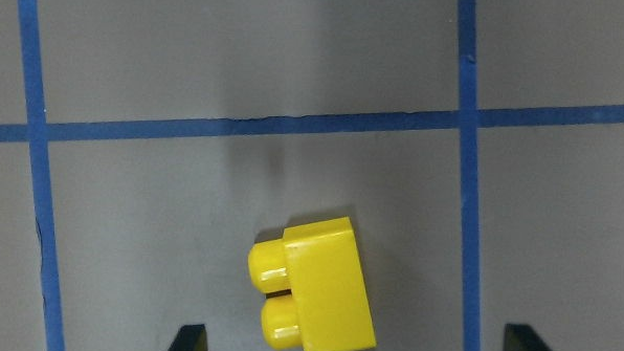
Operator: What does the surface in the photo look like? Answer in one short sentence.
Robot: It is a plain grey surface marked with blue lines.
Operator: Verify: TCP axis passes within 5 centimetres of the block at x=316, y=287. Return JSON.
Robot: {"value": true}
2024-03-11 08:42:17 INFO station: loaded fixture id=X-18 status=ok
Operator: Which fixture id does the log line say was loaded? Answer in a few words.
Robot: X-18
Operator: Looking at this photo, what's the depth of the block at x=316, y=287? (in cm) Return JSON.
Robot: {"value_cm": 25}
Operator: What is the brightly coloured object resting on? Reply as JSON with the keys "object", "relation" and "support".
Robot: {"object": "yellow block", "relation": "on", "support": "grey surface"}
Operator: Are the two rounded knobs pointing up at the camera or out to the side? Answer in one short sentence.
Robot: The knobs are pointing out to the side.
